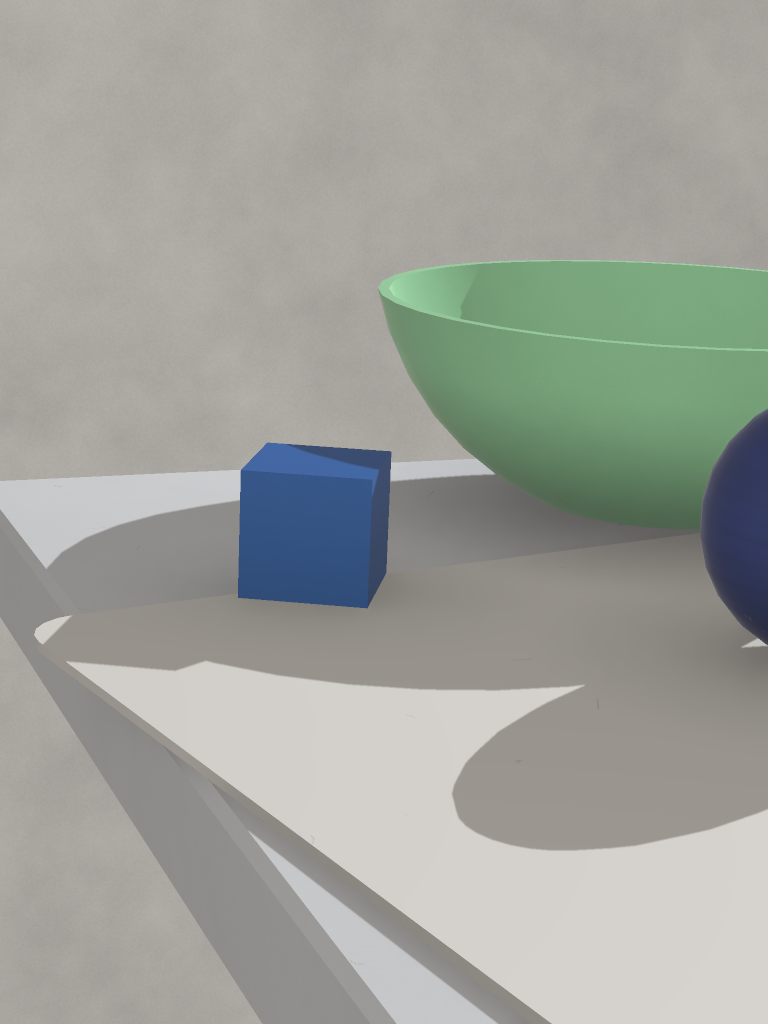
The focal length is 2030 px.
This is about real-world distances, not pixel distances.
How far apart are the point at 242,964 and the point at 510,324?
30.8 cm

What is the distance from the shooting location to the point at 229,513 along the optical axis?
529mm

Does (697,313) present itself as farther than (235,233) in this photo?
No

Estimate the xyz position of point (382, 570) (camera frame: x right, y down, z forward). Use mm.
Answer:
(0, 13, 465)

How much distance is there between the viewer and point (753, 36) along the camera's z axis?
0.86 meters

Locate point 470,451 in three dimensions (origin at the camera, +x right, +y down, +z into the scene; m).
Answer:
(0.023, -0.016, 0.533)

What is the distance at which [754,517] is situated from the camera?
1.304 ft

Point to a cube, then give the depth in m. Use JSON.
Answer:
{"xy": [314, 524], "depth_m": 0.442}

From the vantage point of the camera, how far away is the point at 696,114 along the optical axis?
0.86 m

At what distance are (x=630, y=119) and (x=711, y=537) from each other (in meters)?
0.47

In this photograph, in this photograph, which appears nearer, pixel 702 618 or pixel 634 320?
pixel 702 618

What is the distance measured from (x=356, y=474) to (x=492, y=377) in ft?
0.21

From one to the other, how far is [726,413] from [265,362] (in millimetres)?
367

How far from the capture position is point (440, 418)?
532mm

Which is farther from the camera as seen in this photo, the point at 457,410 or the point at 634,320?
the point at 634,320

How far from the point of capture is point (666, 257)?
2.859ft

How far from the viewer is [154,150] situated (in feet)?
2.56

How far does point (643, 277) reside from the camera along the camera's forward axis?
61.7cm
